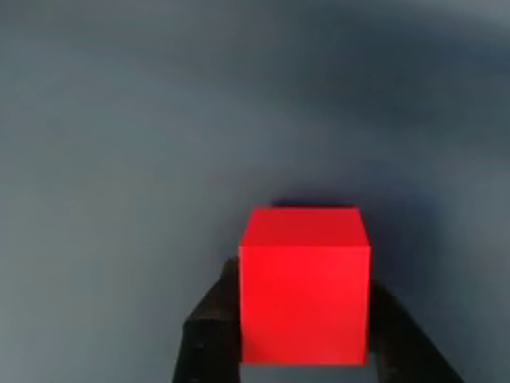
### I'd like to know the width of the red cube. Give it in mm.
approx. 29mm

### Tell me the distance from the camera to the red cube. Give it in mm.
approx. 114mm

